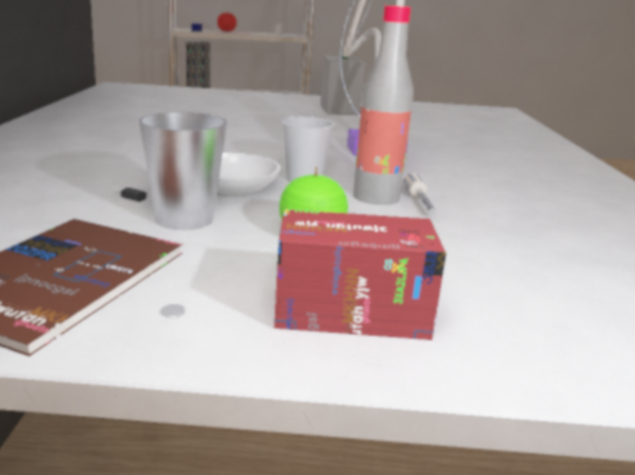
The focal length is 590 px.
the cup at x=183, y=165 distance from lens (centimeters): 58
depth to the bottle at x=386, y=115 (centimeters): 69
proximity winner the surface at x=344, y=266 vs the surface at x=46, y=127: surface at x=344, y=266
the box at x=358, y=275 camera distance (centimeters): 44
